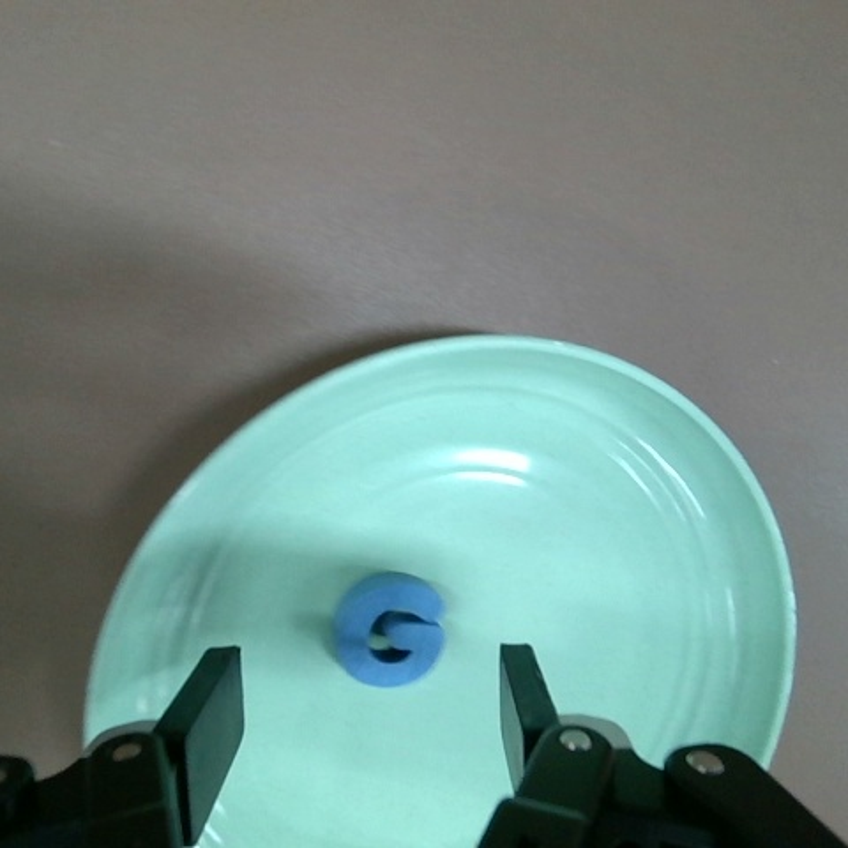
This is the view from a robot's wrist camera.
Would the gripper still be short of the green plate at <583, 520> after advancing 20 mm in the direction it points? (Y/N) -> Y
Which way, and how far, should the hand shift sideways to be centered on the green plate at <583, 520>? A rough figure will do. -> 0.06 m to the right
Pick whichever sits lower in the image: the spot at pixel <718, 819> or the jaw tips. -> the spot at pixel <718, 819>
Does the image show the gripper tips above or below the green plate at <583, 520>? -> below
